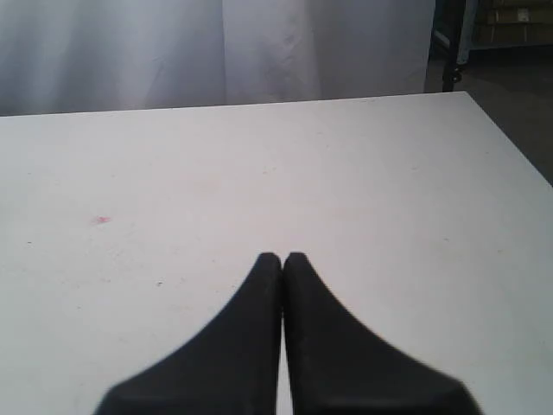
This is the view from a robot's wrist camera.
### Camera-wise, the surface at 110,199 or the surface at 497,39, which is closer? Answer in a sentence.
Of the surface at 110,199 and the surface at 497,39, the lower depth value goes to the surface at 110,199.

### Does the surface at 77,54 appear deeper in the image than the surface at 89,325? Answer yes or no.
Yes.

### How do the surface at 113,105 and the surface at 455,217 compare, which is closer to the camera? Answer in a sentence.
Between the surface at 113,105 and the surface at 455,217, the one that comes first in depth is the surface at 455,217.

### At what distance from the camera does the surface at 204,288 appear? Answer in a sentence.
Measured from the camera, the surface at 204,288 is 37.0 centimetres away.

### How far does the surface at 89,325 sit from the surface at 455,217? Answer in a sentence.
The surface at 455,217 and the surface at 89,325 are 35.2 centimetres apart.

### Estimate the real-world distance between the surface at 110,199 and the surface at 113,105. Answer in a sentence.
The vector from the surface at 110,199 to the surface at 113,105 has a length of 40.5 centimetres.

